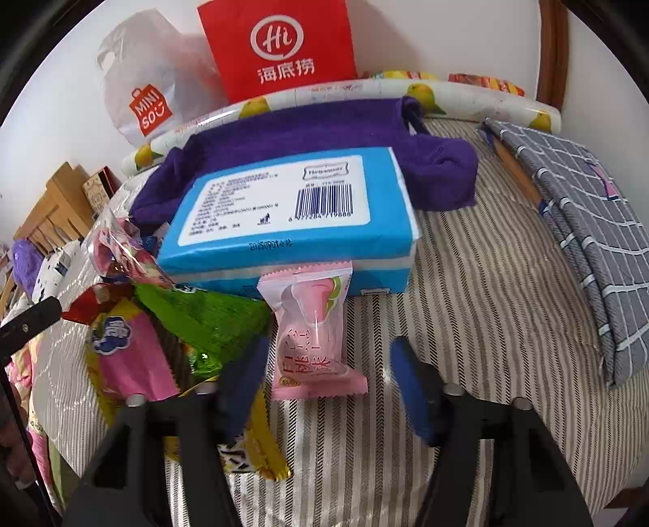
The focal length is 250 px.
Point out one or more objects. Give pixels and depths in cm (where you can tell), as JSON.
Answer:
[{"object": "green packet", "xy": [202, 320], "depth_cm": 12.2}, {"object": "blue tissue pack", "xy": [292, 211], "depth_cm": 12.8}, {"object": "pink packet", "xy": [312, 336], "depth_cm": 11.8}, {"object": "grey checked cloth", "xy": [587, 202]}]

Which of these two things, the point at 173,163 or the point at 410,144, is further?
the point at 173,163

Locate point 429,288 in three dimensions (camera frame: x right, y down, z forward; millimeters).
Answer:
(66, 8, 157)

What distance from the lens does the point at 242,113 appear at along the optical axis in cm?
30.7

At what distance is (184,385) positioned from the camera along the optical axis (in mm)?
138

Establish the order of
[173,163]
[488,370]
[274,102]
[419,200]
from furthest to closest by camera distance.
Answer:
[274,102], [173,163], [419,200], [488,370]

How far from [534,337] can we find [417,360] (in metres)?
0.106

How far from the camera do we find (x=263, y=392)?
0.432 feet

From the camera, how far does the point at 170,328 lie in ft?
0.379

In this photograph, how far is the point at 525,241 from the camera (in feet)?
0.540

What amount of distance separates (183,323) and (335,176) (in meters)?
0.120

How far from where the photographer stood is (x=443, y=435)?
0.058 meters

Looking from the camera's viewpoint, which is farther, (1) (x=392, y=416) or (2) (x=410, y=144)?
(2) (x=410, y=144)

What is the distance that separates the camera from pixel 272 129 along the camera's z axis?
0.314 meters

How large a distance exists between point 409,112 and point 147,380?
369mm

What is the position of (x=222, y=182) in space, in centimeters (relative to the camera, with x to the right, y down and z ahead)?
(-7.7, -6.7, 15.8)

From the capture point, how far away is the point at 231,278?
0.144 meters

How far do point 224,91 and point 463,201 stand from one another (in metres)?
0.454
